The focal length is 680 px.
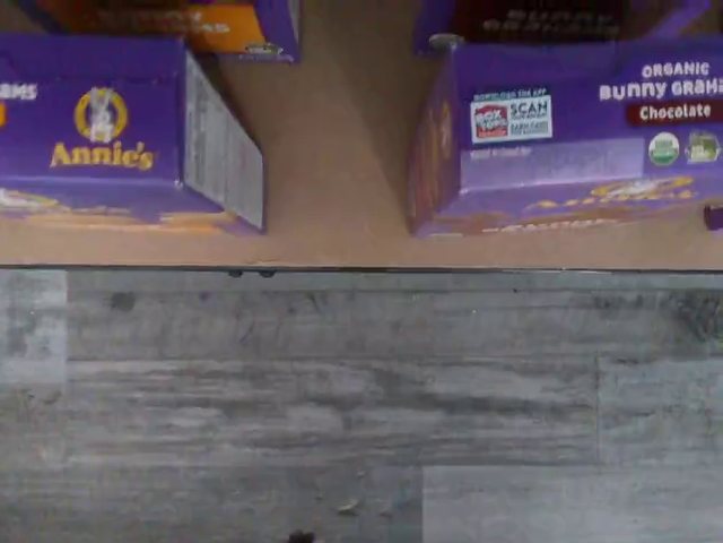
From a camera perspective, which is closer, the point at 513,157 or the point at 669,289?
the point at 513,157

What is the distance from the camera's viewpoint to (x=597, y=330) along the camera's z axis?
484 mm

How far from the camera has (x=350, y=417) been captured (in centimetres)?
48.1

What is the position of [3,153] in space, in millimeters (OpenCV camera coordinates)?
(-112, -40, 210)

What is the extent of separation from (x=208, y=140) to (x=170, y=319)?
0.256 meters

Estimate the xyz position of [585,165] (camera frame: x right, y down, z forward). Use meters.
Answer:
(0.067, -0.037, 0.212)

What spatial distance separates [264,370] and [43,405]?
6.08 inches

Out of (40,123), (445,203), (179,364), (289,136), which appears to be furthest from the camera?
(179,364)

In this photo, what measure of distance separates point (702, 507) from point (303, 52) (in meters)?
0.410

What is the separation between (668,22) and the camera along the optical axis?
0.349 meters

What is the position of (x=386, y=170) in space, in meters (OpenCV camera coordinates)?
(0.010, -0.069, 0.415)

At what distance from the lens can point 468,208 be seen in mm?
257

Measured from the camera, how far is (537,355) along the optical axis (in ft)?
1.586

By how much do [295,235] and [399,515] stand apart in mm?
213

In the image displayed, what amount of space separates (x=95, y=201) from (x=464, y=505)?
1.116 ft

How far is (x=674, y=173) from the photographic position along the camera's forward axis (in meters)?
0.213

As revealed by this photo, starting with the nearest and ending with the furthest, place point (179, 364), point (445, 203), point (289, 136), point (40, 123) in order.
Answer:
point (40, 123), point (445, 203), point (289, 136), point (179, 364)

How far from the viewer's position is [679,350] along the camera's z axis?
1.592 feet

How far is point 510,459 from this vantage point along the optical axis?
482 mm

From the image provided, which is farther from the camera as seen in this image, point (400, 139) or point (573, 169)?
point (400, 139)

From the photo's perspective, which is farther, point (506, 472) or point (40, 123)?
point (506, 472)

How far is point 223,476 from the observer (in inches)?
18.82

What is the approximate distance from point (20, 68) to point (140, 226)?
5.16 inches
